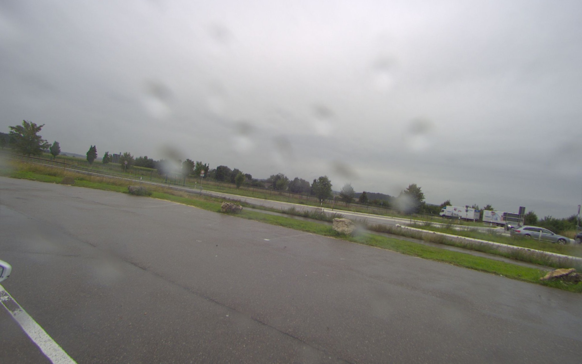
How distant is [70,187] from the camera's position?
16451 millimetres

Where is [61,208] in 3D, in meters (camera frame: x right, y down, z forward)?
(-7.11, 0.55, 9.21)

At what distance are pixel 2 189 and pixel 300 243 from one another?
1280cm

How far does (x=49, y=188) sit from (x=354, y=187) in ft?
230

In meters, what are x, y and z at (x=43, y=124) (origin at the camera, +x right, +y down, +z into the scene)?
(-49.23, -12.44, 59.23)

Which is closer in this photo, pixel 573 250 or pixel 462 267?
pixel 462 267

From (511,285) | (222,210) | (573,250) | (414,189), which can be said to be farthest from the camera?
(414,189)

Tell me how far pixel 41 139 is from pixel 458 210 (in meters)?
94.8

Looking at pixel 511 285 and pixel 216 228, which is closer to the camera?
pixel 511 285

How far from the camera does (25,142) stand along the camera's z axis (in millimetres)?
55609

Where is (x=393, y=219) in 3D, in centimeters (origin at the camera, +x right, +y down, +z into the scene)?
(1217, 341, 3613)

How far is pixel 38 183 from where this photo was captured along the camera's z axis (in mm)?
16224

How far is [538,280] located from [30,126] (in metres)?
77.6

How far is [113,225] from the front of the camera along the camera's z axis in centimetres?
766

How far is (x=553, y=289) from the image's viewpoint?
676 cm

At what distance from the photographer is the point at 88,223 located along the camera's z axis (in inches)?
292

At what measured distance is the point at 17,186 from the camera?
13.9 metres

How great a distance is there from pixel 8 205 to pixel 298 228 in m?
8.94

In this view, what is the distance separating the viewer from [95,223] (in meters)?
7.65

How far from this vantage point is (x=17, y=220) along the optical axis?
266 inches

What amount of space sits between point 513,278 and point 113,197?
608 inches

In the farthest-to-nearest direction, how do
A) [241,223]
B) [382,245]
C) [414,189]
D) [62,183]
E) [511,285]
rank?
1. [414,189]
2. [62,183]
3. [241,223]
4. [382,245]
5. [511,285]

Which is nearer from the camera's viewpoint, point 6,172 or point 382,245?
point 382,245
